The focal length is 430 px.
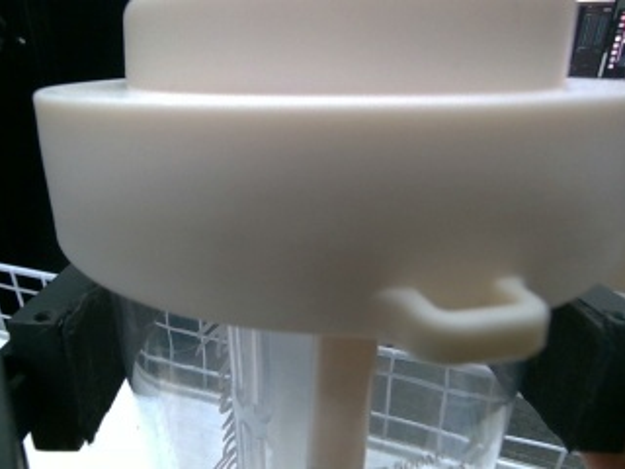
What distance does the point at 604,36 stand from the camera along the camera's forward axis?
1.489 m

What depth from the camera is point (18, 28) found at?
3.282ft

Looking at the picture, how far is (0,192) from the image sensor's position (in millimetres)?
1082

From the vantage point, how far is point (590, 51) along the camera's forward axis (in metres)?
1.515

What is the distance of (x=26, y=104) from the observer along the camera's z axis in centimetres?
107.8

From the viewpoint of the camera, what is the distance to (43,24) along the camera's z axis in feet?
3.389

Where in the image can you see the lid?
[348, 196]

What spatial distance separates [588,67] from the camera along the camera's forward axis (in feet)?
5.035

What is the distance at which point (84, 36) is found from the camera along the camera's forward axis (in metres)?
1.055
